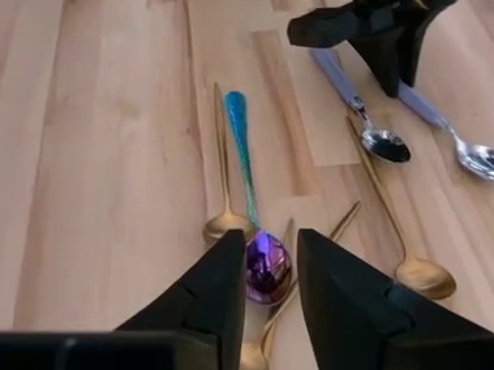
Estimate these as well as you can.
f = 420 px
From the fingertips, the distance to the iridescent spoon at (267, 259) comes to 18.4 cm.
